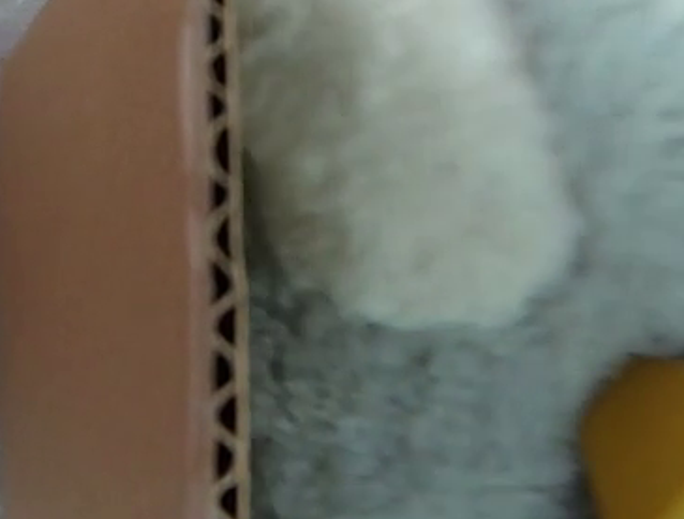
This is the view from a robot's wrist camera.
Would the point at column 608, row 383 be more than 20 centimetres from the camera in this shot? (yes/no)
No
